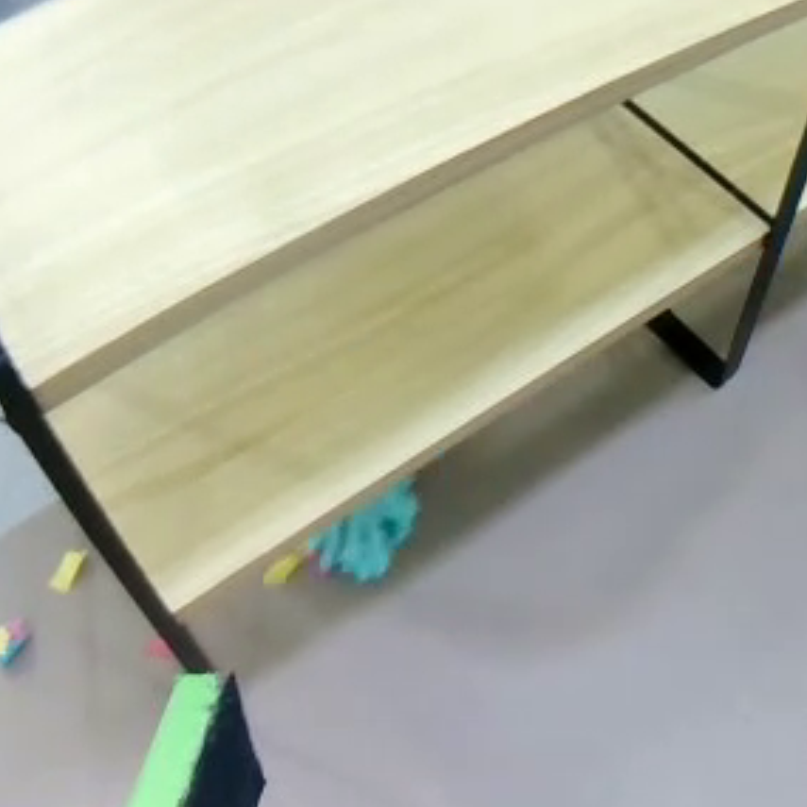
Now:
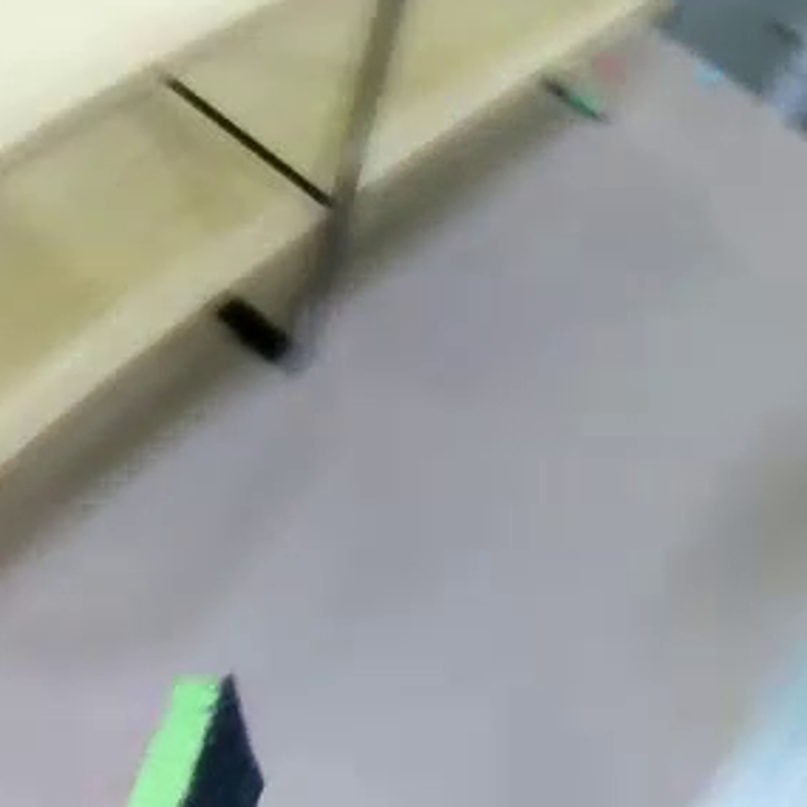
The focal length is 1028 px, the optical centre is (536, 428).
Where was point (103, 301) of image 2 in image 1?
[560, 297]
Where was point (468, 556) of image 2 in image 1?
out of view
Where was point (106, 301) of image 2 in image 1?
[563, 297]
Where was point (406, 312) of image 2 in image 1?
out of view
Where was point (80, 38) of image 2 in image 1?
[577, 42]
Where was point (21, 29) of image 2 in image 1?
[519, 29]
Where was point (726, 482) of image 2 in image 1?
out of view
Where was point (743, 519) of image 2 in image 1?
out of view
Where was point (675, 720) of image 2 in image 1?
out of view
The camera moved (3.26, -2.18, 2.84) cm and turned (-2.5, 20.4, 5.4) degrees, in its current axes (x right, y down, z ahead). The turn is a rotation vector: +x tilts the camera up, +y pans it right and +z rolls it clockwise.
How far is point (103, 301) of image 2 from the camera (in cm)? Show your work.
Same point in image 1: (560, 297)
Lens distortion: too large to triangulate
Depth ≈ 48.3 cm
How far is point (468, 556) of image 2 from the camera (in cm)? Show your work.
Same point in image 1: out of view, so can't triangulate
Depth ≈ 65.7 cm
